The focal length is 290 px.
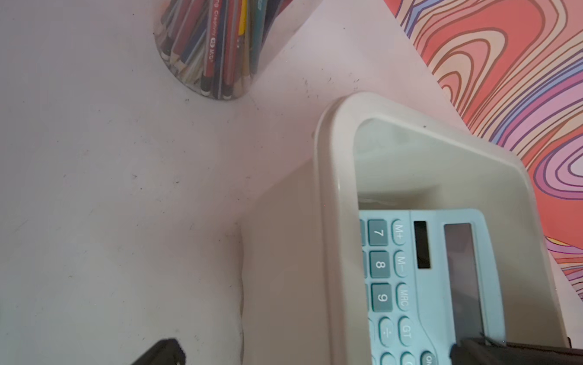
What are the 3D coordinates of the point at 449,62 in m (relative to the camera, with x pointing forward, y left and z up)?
(0.495, -0.278, 0.196)

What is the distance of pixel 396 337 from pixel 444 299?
44mm

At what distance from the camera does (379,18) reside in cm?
42.9

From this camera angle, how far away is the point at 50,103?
0.622ft

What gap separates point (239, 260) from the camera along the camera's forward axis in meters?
0.227

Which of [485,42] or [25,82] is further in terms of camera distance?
[485,42]

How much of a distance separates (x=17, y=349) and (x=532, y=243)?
329 millimetres

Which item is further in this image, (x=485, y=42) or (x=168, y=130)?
(x=485, y=42)

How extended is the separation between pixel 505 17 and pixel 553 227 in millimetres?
478

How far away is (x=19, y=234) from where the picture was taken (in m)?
0.167

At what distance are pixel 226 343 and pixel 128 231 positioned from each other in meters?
0.098

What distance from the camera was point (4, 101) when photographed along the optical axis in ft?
0.586

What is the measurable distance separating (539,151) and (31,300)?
2.372 ft

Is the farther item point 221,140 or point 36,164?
point 221,140

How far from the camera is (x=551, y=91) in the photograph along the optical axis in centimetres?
45.2

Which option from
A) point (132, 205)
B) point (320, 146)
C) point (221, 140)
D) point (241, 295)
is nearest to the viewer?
point (320, 146)

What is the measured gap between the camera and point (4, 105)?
0.585 ft

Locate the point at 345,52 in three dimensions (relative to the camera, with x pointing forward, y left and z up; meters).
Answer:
(0.365, -0.070, 0.151)

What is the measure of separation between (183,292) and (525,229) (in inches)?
10.09

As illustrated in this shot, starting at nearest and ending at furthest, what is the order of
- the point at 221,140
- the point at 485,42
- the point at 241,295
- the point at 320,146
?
the point at 320,146, the point at 241,295, the point at 221,140, the point at 485,42

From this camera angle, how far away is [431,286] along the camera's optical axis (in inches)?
7.76

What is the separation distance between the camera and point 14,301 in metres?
0.160

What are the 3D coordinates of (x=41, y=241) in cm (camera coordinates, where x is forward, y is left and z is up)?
(17.1, 13.8, -3.1)
